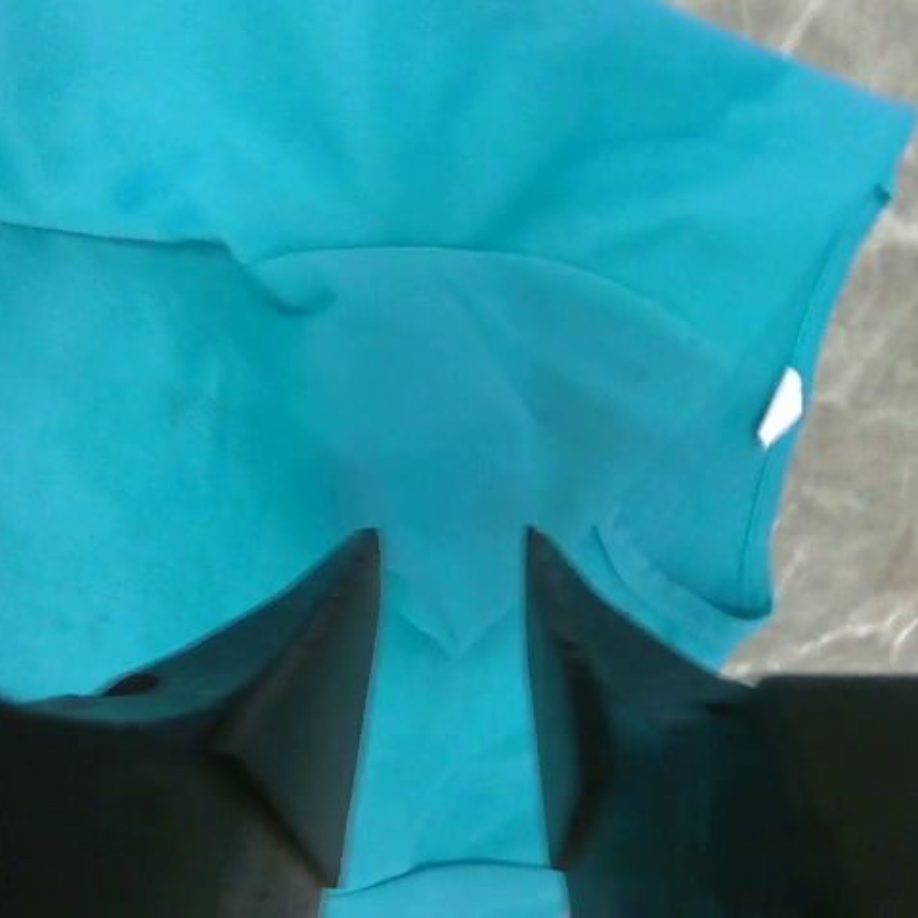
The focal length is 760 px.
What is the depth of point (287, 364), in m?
0.211
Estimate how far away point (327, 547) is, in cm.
23.3
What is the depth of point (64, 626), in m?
0.209
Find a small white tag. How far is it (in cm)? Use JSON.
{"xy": [786, 410], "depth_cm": 28.1}
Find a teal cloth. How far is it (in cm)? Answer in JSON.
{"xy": [228, 285], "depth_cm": 20.0}
